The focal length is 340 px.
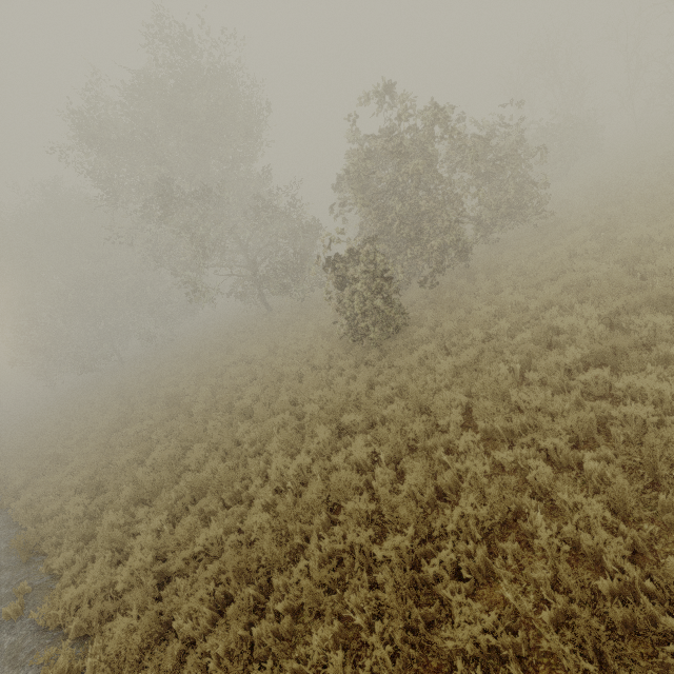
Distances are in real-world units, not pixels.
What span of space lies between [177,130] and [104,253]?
1780 cm

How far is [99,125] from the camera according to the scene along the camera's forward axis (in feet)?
60.5

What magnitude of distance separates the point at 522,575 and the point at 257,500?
15.9 feet

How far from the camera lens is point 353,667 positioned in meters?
3.94

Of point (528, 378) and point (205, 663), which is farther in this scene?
point (528, 378)

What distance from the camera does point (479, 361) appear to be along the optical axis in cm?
807

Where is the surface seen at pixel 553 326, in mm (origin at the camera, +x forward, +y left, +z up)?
(8258, -5303, 245)

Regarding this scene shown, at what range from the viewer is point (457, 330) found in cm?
920

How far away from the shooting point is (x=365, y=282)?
9750mm

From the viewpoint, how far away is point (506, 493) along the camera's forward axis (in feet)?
16.7

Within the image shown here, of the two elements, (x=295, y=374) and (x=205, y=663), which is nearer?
(x=205, y=663)

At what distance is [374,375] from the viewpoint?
9.66m

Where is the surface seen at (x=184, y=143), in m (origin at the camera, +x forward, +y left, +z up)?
(21.94, 9.91, 12.58)

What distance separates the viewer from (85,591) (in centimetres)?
617

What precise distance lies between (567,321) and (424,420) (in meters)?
4.10

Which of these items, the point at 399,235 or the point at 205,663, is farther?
the point at 399,235

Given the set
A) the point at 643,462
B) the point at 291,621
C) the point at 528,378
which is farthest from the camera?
the point at 528,378

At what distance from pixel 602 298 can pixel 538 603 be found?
734 cm

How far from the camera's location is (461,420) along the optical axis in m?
6.96

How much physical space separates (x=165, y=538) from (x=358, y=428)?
4.55 metres

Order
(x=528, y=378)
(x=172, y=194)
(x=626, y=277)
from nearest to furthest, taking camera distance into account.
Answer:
(x=528, y=378) → (x=626, y=277) → (x=172, y=194)

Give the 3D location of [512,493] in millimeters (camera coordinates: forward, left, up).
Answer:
(4965, -2583, -2304)
